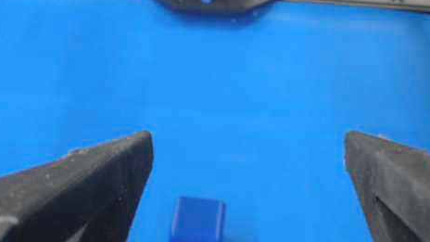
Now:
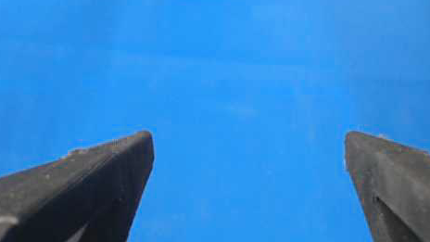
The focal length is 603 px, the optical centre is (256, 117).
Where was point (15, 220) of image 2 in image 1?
on the gripper
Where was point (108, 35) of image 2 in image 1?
[109, 88]
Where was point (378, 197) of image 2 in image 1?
on the gripper
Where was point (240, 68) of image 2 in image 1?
[236, 119]
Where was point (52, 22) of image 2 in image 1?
[55, 76]
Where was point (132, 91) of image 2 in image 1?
hidden
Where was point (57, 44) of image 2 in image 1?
[60, 97]
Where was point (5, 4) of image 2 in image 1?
[9, 59]
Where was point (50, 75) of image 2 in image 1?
[52, 127]
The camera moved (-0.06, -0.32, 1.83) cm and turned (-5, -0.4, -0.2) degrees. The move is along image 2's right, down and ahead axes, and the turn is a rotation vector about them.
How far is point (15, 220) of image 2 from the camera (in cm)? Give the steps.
Match in image 1: it moves with the camera, so can't triangulate
Depth ≈ 8.8 cm
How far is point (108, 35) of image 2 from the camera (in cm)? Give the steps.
Match in image 1: (109, 88)
Lens distortion: small
Without the rotation = (109, 88) rotated by (5, 0.4, 0.2) degrees = (112, 34)
Disparity in x = 112 - 108 = 4 px, too small to triangulate
Depth ≈ 59.0 cm
